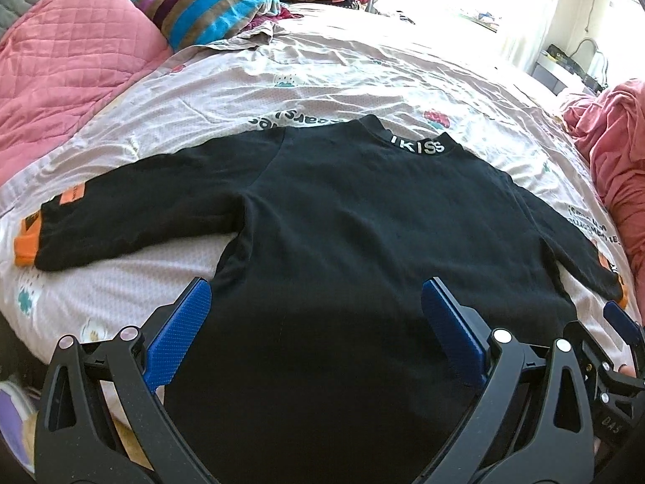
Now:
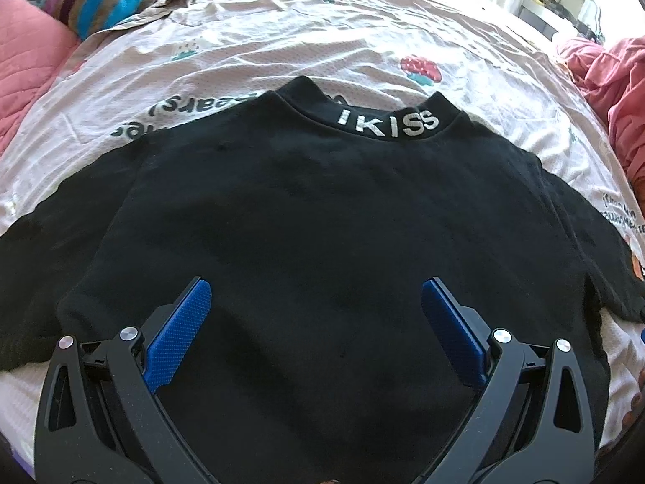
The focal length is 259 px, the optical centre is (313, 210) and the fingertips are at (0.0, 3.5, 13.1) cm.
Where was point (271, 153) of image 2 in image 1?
[358, 149]
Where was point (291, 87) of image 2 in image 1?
[366, 119]
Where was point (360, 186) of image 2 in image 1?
[402, 171]
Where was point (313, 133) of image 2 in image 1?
[378, 144]
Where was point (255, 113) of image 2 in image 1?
[348, 129]
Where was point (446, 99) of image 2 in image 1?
[450, 137]
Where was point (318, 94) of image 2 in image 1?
[380, 125]
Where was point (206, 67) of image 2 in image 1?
[306, 97]
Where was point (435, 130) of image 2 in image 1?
[442, 152]
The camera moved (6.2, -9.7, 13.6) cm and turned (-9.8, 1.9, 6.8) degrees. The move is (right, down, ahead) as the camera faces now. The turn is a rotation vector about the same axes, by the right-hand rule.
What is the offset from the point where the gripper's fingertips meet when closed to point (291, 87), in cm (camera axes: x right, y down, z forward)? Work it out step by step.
Same point in image 1: (366, 119)
Lens distortion: too large to triangulate
Depth by eye: about 18.6 cm
Right of the camera: about -1.8 cm
Down from the camera: about -9.6 cm
Offset = (right, down, depth) - fingertips = (-1.8, -9.6, 18.6) - (0.0, 3.5, 13.1) = (-1.8, -13.1, 5.5) cm
Between the fingers? no
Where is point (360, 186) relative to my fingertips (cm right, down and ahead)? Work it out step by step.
Same point in image 1: (402, 171)
Lens distortion: small
Without the rotation = (402, 171) rotated by (9.8, -1.9, -6.8) degrees = (388, 114)
Parallax in y = 114 - 186 = -72 px
Pixels from centre = 114 - 210 = -96 px
Depth = (focal length * move down - pixels from centre * move ahead) / parallax = (259 * (-9.7) - (-96) * 13.6) / (-72) = (-2512.3 - (-1305.6)) / (-72) = -1206.7 / (-72) = 16.8 cm
Right of the camera = (x - centre x) * depth / focal length = (360 - 313) * 16.8 / 259 = 3.0 cm
Down from the camera = (y - centre y) * depth / focal length = (186 - 210) * 16.8 / 259 = -1.6 cm
Offset = (right, down, depth) - fingertips = (3.0, -1.6, 16.8) - (0.0, 3.5, 13.1) = (3.0, -5.1, 3.7) cm
Between the fingers? no
